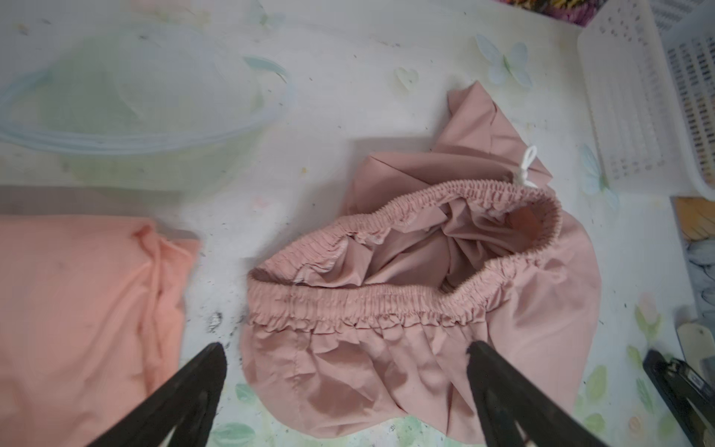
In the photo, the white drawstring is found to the right of the gripper.
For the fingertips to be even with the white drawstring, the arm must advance 16.8 cm.
